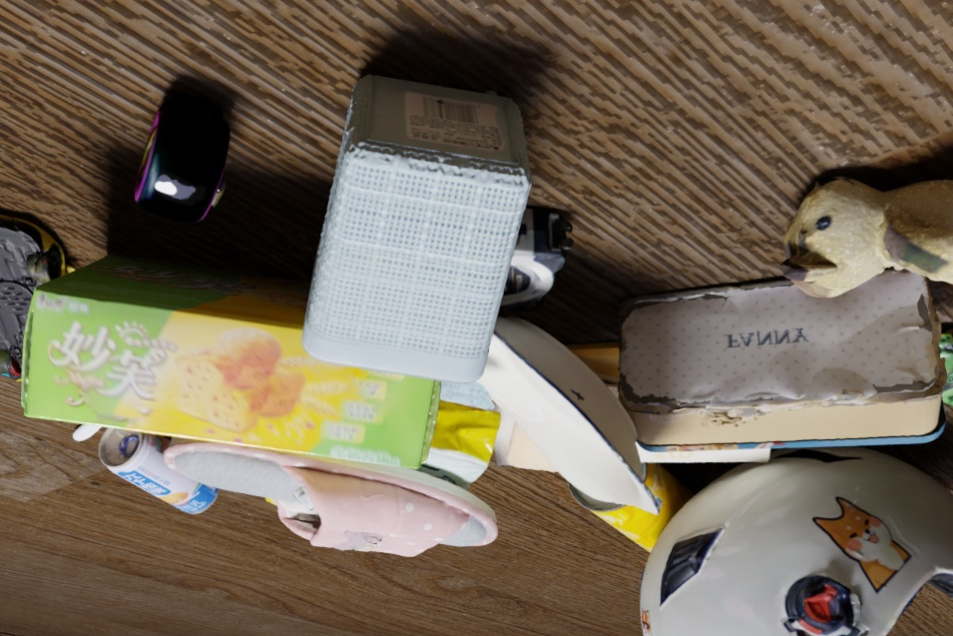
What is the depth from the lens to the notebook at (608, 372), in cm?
67.4
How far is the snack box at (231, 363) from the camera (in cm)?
53.0
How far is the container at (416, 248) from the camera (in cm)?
42.8
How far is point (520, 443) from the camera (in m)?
0.662
